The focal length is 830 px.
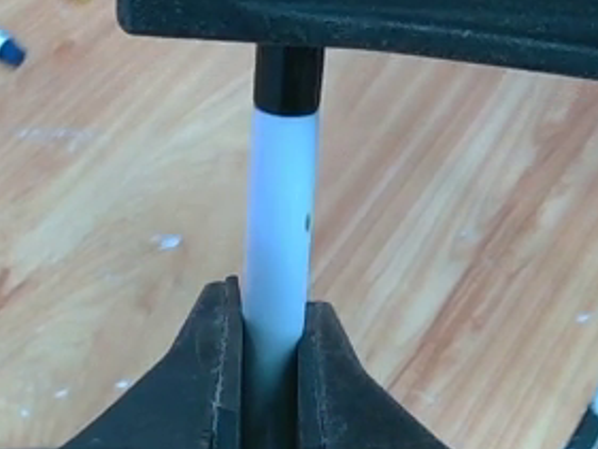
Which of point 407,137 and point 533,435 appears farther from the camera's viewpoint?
point 407,137

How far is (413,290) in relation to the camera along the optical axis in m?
0.338

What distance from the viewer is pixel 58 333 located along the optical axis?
30.2 centimetres

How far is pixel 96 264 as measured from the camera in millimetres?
315

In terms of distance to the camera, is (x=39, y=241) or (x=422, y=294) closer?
(x=39, y=241)

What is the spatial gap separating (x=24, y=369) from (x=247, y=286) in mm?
201

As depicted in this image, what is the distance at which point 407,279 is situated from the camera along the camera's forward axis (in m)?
0.339

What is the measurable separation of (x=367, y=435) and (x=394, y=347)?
244mm

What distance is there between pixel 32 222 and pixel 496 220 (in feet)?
0.628

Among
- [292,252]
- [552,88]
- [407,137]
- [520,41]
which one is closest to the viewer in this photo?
[520,41]

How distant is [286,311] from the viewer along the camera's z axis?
0.119 meters

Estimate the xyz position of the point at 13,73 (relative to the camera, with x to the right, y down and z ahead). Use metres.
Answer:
(-0.118, -0.063, 0.340)

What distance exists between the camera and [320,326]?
12.3cm

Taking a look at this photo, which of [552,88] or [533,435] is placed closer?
[533,435]

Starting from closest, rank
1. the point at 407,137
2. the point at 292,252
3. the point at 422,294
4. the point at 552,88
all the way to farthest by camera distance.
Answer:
the point at 292,252, the point at 422,294, the point at 407,137, the point at 552,88

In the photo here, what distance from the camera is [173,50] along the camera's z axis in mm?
360

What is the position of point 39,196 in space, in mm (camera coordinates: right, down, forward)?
(-101, -11, 321)

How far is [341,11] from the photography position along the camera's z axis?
0.090 m

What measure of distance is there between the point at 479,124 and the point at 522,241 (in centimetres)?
5.8

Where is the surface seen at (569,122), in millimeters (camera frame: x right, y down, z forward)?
(126, -48, 388)

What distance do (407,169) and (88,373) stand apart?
15.8cm

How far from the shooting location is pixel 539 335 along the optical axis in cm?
34.1

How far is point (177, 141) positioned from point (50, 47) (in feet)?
0.226
